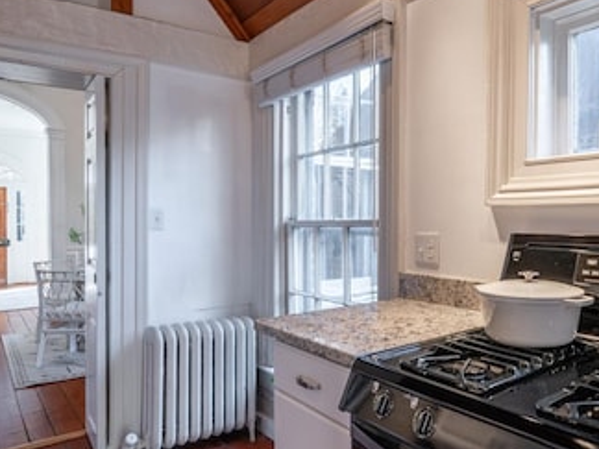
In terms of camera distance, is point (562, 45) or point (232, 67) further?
point (232, 67)

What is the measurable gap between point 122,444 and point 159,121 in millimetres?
1624

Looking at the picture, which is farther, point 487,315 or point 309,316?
point 309,316

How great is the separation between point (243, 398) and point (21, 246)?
28.2 feet

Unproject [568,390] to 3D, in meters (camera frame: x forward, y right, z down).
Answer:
(0.78, 0.46, 0.28)

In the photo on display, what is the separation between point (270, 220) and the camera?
2.74 m

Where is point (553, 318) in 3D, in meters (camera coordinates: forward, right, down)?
(1.02, 0.56, 0.21)

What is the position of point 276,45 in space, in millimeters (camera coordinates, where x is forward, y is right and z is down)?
(2632, -100, -935)

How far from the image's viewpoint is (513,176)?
1408mm

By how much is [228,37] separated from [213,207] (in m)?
0.97

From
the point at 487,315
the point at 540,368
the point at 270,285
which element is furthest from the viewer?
the point at 270,285

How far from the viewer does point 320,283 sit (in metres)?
2.55

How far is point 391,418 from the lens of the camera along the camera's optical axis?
959 millimetres

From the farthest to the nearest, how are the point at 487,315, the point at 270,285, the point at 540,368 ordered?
the point at 270,285, the point at 487,315, the point at 540,368

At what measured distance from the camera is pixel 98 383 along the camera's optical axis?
264cm

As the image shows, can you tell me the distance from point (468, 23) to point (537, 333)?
3.46 ft

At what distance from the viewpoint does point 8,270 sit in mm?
9873

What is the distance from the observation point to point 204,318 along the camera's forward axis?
2829mm

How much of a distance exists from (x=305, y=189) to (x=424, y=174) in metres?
1.00

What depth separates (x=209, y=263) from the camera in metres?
2.87

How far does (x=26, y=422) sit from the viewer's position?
10.6 feet

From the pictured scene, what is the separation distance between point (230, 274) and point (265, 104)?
3.20ft
